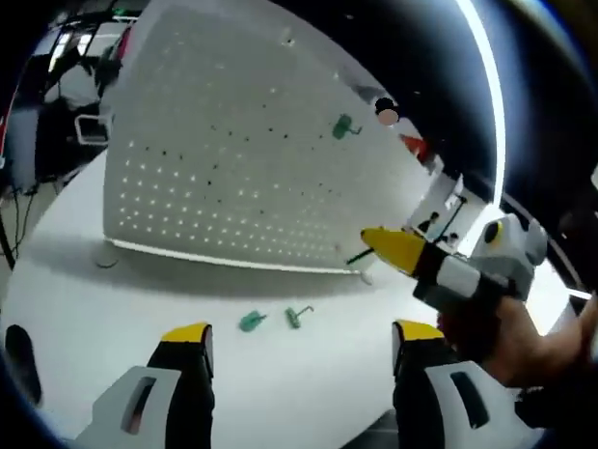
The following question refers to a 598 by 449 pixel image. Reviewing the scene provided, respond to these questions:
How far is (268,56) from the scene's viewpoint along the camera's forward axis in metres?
0.195

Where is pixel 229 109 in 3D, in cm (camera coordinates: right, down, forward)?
(-8.9, -14.7, 22.2)

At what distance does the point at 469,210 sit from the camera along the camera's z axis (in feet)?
12.729

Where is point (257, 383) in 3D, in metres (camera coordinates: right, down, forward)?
(-0.057, 0.212, 0.210)

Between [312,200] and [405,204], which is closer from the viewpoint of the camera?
[312,200]

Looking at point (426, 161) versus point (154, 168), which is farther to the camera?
point (426, 161)

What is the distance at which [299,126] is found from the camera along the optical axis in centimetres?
27.6

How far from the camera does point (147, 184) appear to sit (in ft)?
0.746

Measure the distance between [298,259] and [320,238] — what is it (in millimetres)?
69

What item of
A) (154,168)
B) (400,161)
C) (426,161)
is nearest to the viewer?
(154,168)

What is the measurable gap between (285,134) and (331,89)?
0.100 metres

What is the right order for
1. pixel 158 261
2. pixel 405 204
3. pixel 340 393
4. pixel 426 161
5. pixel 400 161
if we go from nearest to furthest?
pixel 340 393
pixel 158 261
pixel 400 161
pixel 405 204
pixel 426 161

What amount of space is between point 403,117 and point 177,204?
4.186 m

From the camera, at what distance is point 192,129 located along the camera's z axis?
217 millimetres

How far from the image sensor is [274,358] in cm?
25.9

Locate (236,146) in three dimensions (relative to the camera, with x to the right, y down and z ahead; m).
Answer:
(-0.085, -0.107, 0.258)

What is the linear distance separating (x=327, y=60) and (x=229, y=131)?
3.035m

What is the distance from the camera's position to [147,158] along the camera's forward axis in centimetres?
20.8

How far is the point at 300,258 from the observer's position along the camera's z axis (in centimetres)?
46.3

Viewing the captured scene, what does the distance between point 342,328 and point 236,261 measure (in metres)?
0.263

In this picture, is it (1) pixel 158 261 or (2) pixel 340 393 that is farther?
(1) pixel 158 261

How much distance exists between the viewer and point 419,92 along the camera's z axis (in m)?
2.318

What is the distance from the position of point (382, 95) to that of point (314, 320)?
322.8 cm
